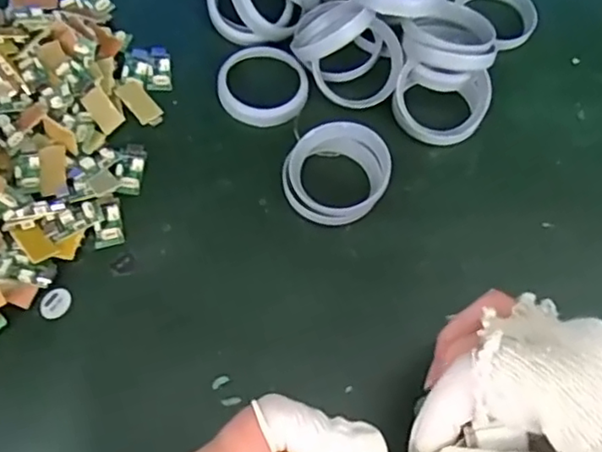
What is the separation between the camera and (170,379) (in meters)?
0.328

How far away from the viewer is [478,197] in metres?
0.399

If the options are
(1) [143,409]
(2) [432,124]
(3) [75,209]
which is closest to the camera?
(1) [143,409]

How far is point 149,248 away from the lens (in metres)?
0.361

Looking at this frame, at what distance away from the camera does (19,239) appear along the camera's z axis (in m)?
0.356

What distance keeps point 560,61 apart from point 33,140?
0.363 meters

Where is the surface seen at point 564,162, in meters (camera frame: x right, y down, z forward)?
(0.170, -0.041, 0.412)

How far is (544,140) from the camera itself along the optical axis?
0.420 m

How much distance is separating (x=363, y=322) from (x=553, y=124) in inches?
7.72

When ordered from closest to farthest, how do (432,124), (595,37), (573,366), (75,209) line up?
(573,366)
(75,209)
(432,124)
(595,37)

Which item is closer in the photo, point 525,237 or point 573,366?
point 573,366

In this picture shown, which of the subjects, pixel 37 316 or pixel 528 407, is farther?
pixel 37 316

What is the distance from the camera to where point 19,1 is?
457 mm

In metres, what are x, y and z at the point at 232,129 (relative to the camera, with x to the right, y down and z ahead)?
(-0.044, -0.063, 0.412)

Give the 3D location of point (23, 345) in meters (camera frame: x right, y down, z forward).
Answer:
(-0.146, 0.063, 0.335)

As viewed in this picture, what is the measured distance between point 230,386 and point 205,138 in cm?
16.1

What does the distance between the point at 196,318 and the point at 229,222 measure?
63mm

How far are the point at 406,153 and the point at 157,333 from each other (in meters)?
0.192

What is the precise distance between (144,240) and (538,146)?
0.258 m

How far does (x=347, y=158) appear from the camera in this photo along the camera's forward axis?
40.6 centimetres

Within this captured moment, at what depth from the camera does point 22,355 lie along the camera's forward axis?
1.091 feet

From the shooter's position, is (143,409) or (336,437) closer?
(336,437)

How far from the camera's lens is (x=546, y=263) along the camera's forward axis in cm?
37.4
